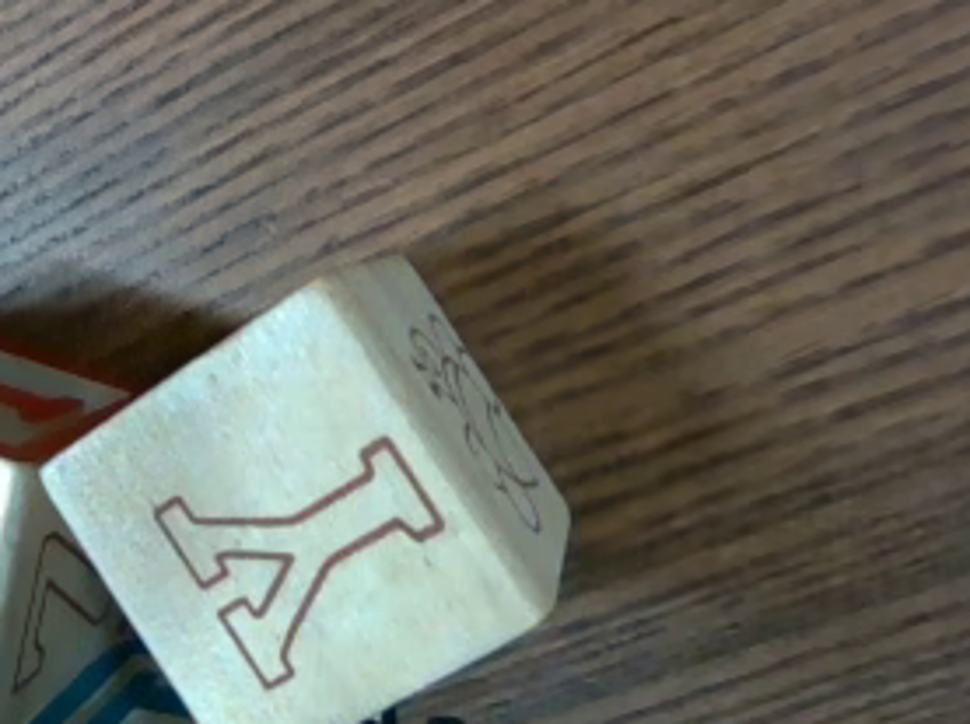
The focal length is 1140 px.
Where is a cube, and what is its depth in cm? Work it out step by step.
Location: (309, 501)
Endpoints: (212, 351), (426, 683)
Apparent size = sqrt((426 - 212)**2 + (683 - 351)**2) = 395 px
True size ~ 3.0 cm
Depth = focal length * true size / apparent size = 1140 * 3.0 / 395 = 8.7 cm
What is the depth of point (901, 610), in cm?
10.7
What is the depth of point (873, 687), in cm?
10.8
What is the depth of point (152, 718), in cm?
10.1
